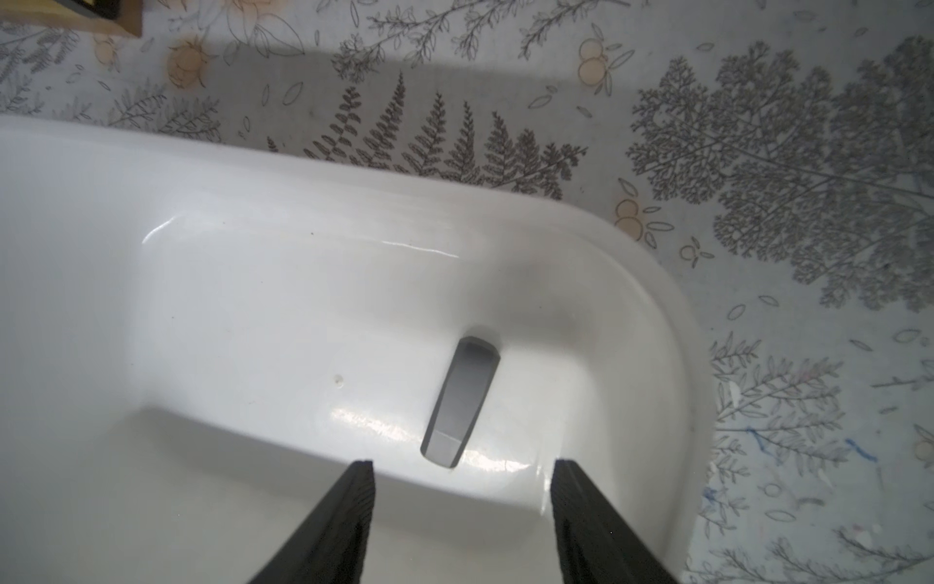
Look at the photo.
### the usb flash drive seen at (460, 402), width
roughly 0.7in

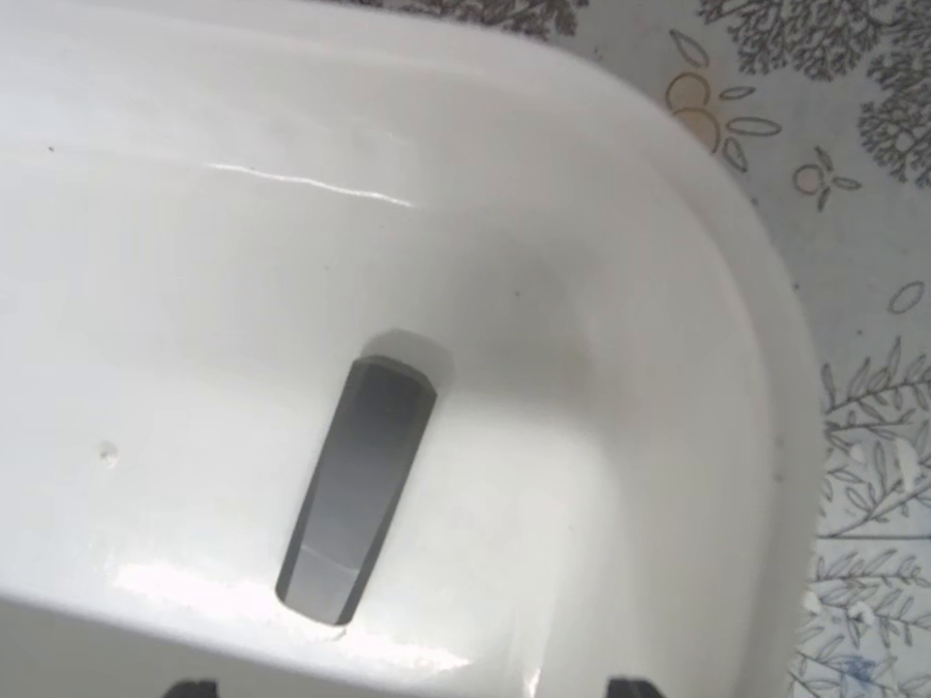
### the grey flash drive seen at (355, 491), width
roughly 0.8in

